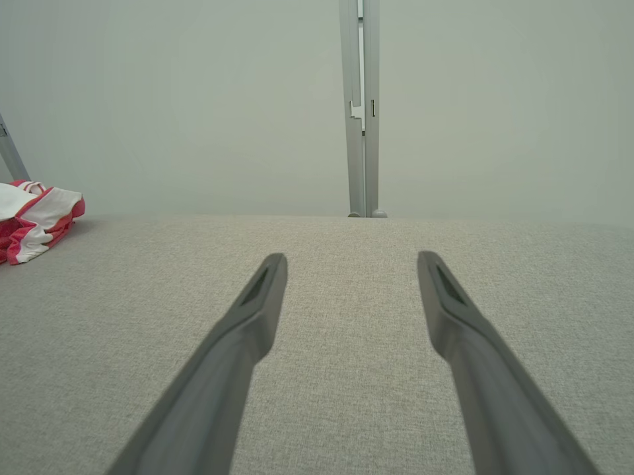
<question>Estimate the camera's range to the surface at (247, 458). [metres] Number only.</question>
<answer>0.193</answer>
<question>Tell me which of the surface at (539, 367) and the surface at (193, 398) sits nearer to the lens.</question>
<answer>surface at (193, 398)</answer>
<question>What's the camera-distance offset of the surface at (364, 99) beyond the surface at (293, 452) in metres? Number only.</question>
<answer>0.478</answer>
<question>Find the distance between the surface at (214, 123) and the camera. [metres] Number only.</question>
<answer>0.753</answer>
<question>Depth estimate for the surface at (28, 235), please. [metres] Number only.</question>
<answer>0.431</answer>
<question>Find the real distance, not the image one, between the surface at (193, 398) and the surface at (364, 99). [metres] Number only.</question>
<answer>0.697</answer>
